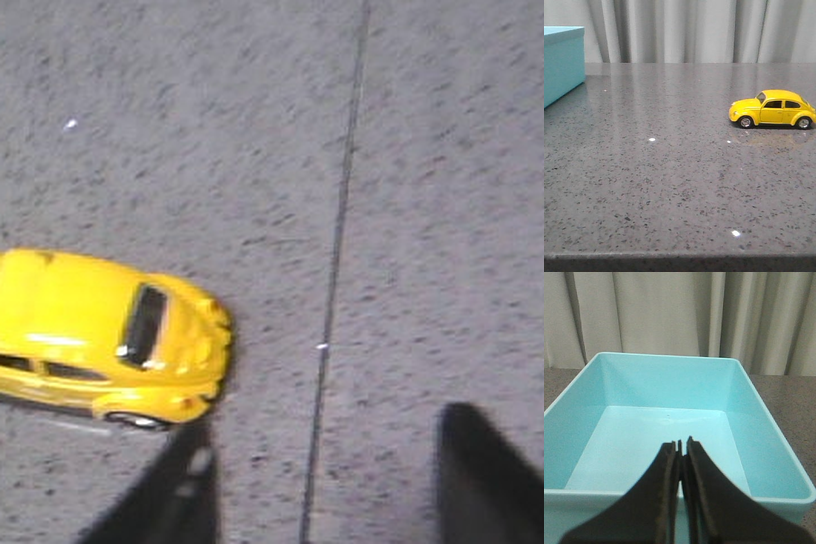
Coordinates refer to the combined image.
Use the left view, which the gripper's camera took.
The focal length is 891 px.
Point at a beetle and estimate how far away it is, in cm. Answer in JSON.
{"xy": [62, 336], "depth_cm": 26.1}
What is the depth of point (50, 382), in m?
0.268
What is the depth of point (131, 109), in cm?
35.1
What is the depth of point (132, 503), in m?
0.092
